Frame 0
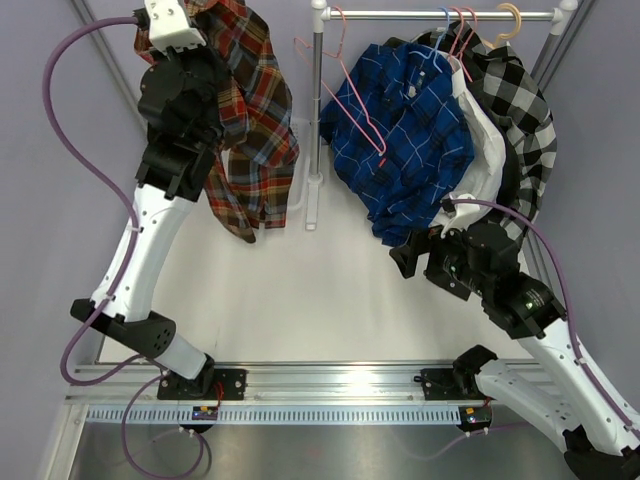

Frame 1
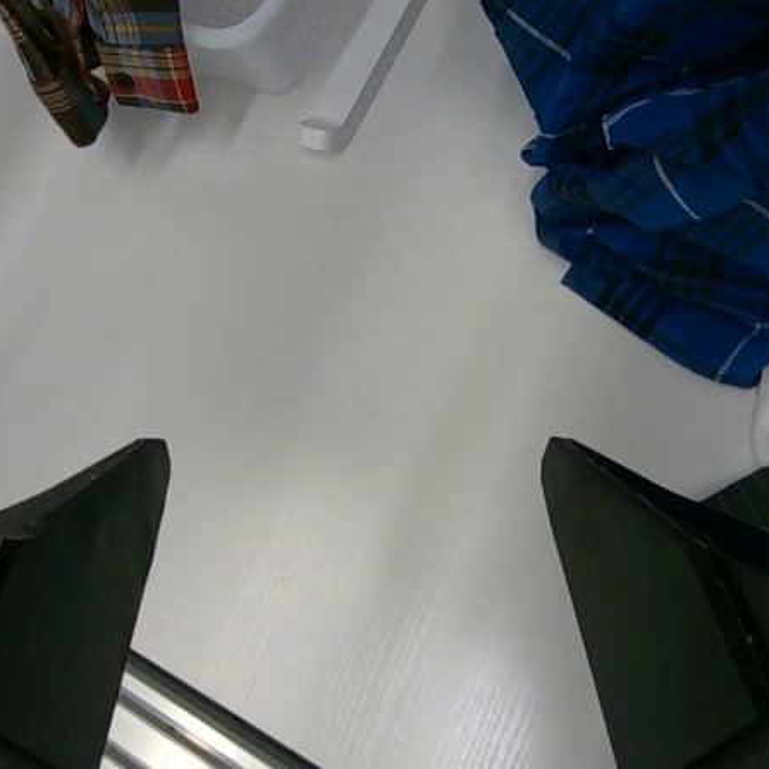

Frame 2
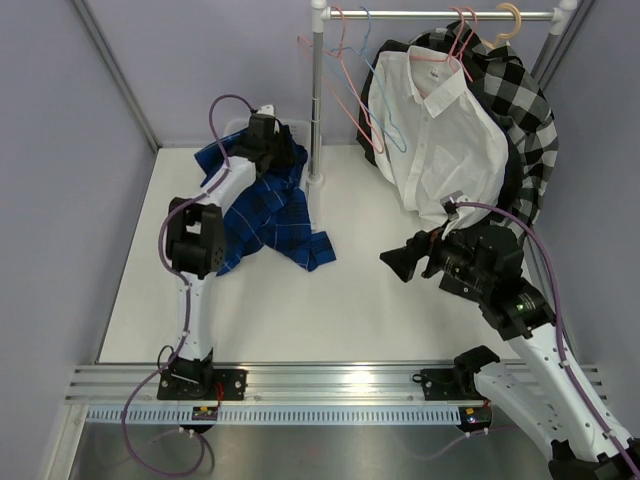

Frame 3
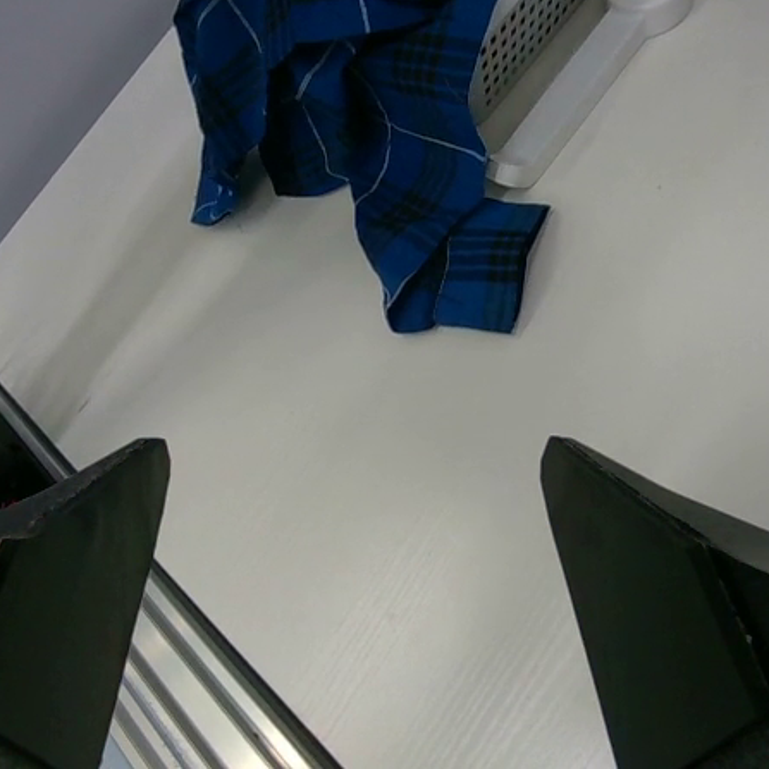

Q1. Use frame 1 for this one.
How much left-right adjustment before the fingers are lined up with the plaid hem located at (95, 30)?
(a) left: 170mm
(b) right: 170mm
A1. a

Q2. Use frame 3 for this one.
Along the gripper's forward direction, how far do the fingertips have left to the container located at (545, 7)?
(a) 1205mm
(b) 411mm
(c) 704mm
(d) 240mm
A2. b

